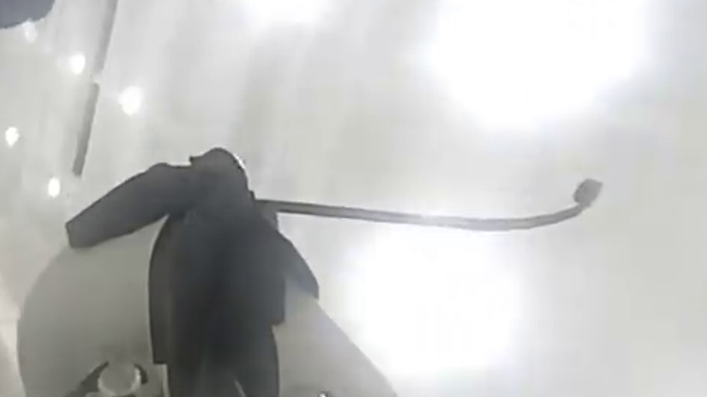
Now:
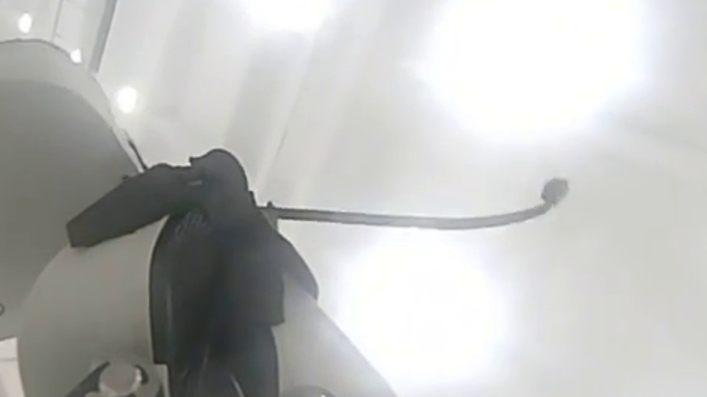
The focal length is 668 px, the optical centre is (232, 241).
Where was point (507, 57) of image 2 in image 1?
[509, 40]
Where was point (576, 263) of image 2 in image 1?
[588, 244]
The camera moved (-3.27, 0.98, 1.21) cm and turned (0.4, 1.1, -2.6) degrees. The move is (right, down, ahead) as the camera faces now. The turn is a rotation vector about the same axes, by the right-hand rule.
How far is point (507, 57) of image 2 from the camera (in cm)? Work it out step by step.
In image 1: (509, 40)
Lens distortion: small
Without the rotation = (509, 40) rotated by (-0.4, -1.1, 2.6) degrees = (502, 59)
Shift in x = 502 − 507 = -5 px, too small to triangulate
Depth by eye ≈ 488.5 cm
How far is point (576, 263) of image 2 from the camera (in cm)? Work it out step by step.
In image 1: (588, 244)
Lens distortion: small
Without the rotation = (588, 244) rotated by (-0.4, -1.1, 2.6) degrees = (571, 264)
Shift in x = 571 − 576 = -5 px, too small to triangulate
Depth by eye ≈ 459.2 cm
